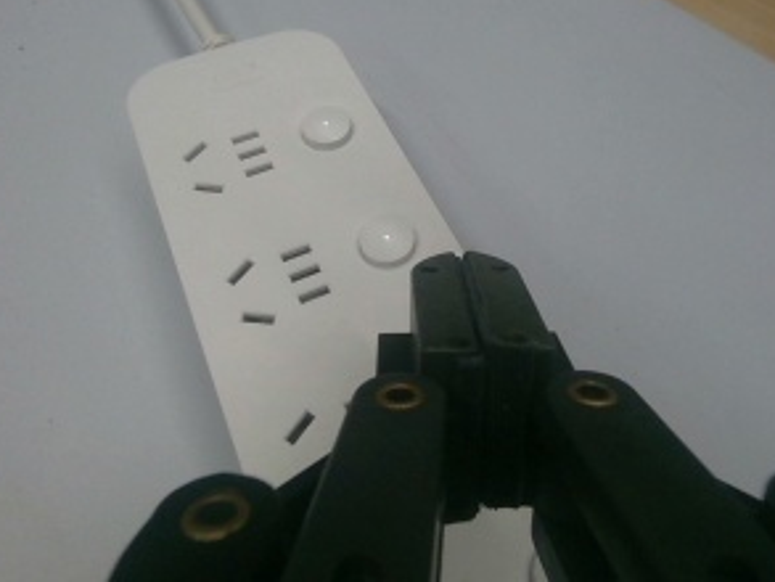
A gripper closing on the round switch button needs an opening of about 1.4 centimeters.
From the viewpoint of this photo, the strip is 14.3 centimeters away.
